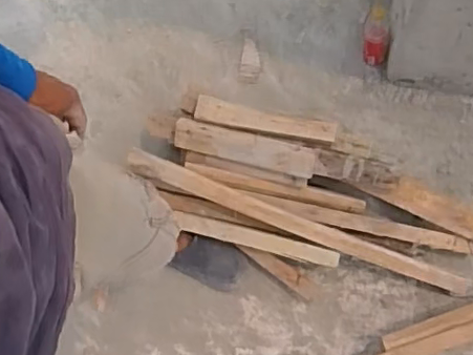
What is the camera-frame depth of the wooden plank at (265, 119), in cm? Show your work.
Edge pixels: (193, 106), (337, 137)
True size across the view ≈ 31.3 cm
Apparent size = √((337 - 193)² + (137 - 106)²) = 147 px
Focal length ≈ 600 px
Distance = focal length × true size / apparent size = 600 × 31.3 / 147 = 127.8 cm
